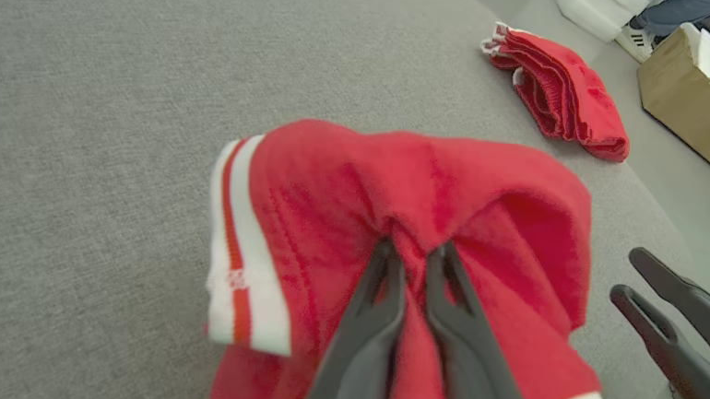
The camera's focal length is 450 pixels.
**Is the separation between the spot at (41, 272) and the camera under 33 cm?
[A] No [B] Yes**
B

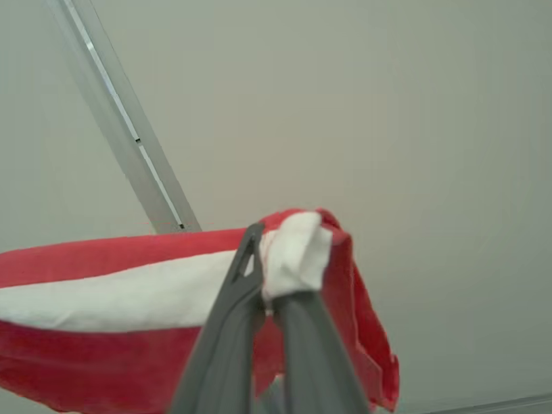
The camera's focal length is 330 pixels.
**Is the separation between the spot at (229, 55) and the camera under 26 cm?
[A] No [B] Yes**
A

